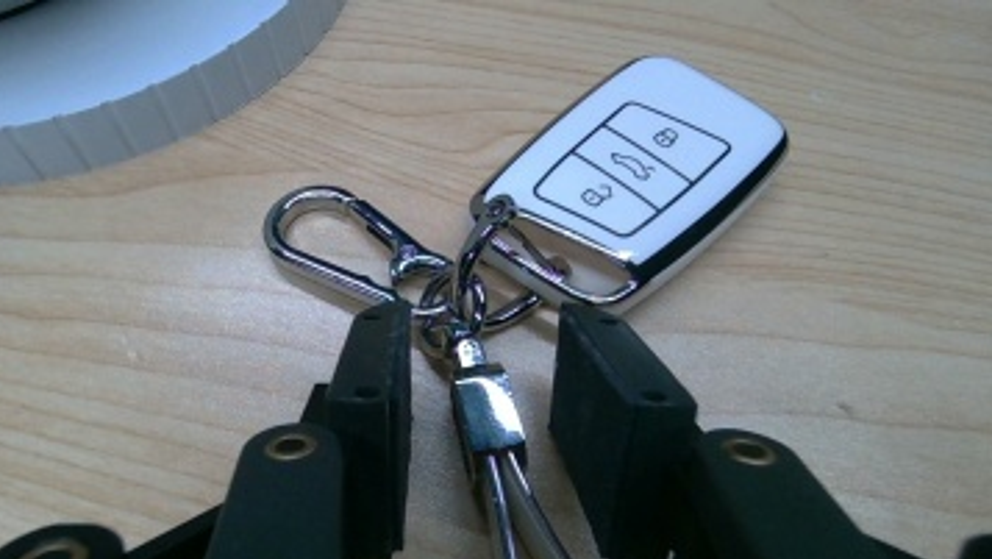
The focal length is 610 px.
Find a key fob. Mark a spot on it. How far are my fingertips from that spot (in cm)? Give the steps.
Where the fingertips would meet: pixel (483, 368), depth ~ 11.2 cm
Key fob: pixel (646, 168), depth ~ 11.6 cm
Forward = object depth - fingertip depth = 11.6 - 11.2 = 0.4 cm
Right of the fingertips ~ 3.2 cm
Down from the fingertips ~ -3.8 cm
Distance = sqrt(forward**2 + right**2 + down**2) = sqrt(0.4**2 + 3.2**2 + (-3.8)**2) = 5.0 cm
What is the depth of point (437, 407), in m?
0.099
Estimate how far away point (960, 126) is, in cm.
14.5
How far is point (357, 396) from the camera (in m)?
0.071
